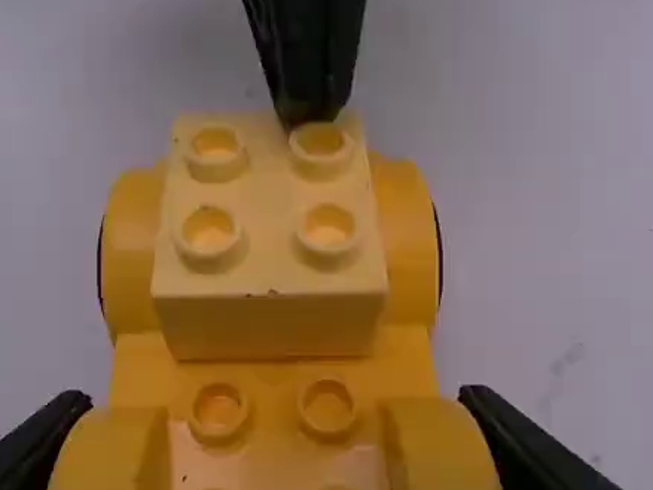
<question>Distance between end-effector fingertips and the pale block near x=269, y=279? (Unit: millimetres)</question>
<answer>30</answer>
